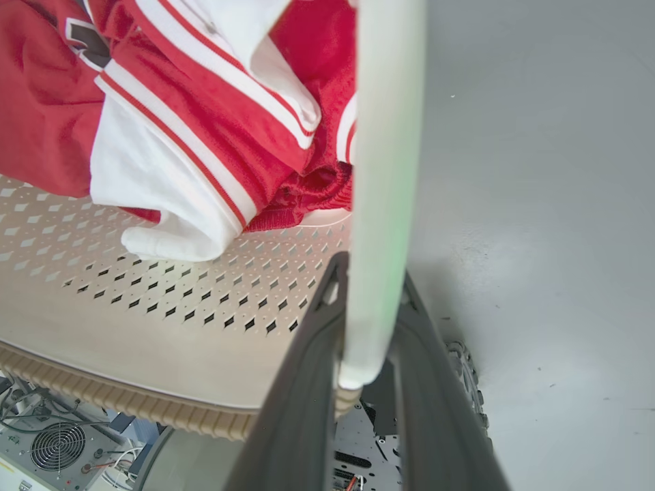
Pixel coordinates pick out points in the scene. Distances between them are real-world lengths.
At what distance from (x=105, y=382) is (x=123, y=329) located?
3.9 centimetres

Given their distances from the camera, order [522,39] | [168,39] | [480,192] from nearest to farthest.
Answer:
1. [168,39]
2. [522,39]
3. [480,192]

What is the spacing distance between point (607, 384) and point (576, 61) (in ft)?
1.147

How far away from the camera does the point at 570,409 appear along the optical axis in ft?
1.232

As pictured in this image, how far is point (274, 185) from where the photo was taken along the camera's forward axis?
0.207 metres

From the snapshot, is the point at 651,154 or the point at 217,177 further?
the point at 651,154

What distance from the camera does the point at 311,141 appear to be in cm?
18.5

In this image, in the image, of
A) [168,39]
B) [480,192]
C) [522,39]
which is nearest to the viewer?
[168,39]

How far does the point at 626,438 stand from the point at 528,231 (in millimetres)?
326

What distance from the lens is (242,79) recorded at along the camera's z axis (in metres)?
0.165

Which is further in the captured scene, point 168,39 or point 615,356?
point 615,356

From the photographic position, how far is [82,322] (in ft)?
0.638

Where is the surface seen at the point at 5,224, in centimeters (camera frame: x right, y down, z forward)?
(-21.6, -1.4, 23.7)

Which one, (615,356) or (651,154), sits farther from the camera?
(615,356)

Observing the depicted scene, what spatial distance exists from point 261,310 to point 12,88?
0.195 m

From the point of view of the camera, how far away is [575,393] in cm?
36.3

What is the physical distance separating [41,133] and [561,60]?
35.8 centimetres

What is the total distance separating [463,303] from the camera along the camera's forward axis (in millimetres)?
347

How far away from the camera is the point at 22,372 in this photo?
0.526 feet

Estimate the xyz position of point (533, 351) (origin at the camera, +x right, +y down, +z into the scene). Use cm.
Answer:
(22.9, 11.9, 35.2)

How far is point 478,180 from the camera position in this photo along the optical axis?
0.288m

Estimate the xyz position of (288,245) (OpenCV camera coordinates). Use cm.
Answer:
(-2.6, -0.1, 23.3)

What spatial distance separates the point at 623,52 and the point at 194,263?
0.339 m
